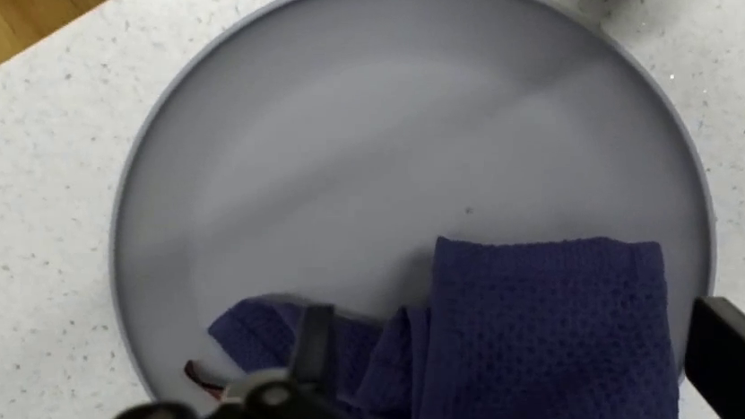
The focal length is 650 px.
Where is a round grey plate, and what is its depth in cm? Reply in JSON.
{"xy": [409, 110], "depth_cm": 27.7}
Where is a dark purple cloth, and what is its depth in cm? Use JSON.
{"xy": [521, 375], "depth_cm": 24.8}
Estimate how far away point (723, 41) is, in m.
0.27
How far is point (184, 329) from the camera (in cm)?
30.8
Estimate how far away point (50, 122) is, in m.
0.28
